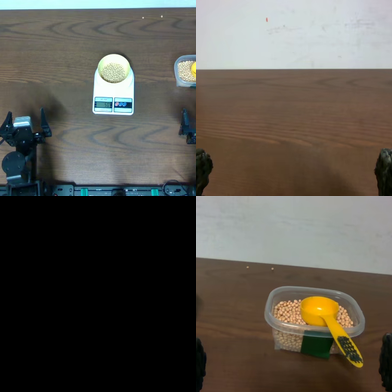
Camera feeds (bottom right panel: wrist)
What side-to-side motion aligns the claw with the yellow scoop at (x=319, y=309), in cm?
5.2 cm to the right, more or less.

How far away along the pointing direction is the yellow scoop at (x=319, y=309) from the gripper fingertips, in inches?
I'd say 7.8 in.

